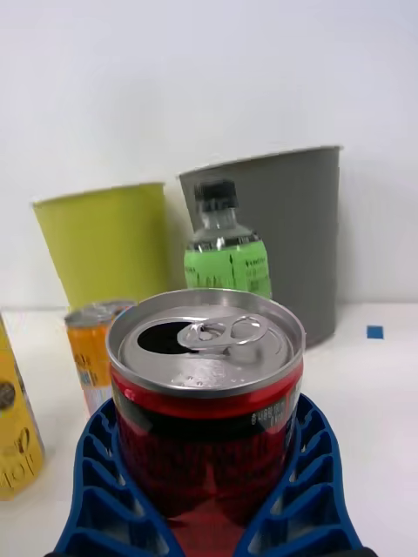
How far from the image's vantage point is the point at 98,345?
218 millimetres

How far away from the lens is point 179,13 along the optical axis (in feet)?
1.605

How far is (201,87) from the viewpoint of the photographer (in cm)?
51.1

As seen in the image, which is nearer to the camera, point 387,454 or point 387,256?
point 387,454

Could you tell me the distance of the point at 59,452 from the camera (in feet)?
0.999

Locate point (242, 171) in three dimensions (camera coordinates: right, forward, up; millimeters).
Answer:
(35, 345, 110)

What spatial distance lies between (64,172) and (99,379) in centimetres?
53.5

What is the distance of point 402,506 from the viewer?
0.206 meters

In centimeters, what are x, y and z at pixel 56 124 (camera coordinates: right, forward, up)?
(-27.5, 61.5, 28.2)

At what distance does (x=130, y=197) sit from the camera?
0.457 metres

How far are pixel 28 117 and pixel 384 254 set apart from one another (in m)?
0.664

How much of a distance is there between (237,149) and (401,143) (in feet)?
0.741

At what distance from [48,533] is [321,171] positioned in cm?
38.8

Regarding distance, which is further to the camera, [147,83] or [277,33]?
[147,83]

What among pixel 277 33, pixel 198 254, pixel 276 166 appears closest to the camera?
pixel 198 254

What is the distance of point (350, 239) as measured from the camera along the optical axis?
510 mm

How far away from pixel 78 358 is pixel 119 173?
45.3 centimetres

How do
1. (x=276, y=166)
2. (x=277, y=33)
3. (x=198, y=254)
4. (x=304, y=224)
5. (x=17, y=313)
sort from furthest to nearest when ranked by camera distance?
1. (x=17, y=313)
2. (x=277, y=33)
3. (x=304, y=224)
4. (x=276, y=166)
5. (x=198, y=254)

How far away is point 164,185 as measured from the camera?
1.729 ft

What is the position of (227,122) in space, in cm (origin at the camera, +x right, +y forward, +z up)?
(3.0, 51.5, 23.8)

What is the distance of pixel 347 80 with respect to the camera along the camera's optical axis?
448 millimetres

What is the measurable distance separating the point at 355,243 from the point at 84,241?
15.37 inches

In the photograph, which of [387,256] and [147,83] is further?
[147,83]
